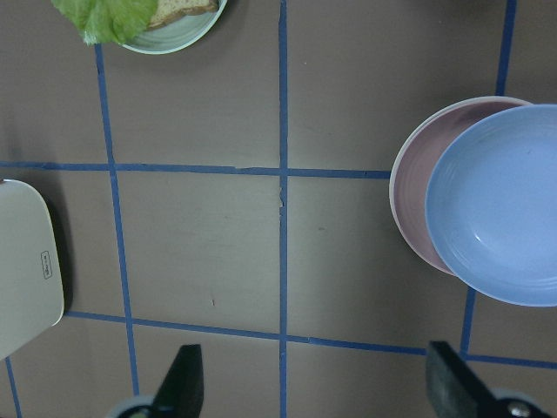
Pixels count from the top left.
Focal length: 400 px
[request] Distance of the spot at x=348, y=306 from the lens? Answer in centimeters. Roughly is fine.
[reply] Its depth is about 55 cm.
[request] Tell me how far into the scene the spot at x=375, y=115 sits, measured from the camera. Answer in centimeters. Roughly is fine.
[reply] Somewhere near 48 cm.
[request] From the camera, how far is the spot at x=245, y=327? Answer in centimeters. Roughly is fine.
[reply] Close to 59 cm.
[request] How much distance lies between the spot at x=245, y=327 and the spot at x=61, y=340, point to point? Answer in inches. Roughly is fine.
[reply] Estimated: 13 in.
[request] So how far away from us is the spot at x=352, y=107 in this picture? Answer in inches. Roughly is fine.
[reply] Around 19 in.
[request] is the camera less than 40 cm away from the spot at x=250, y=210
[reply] No
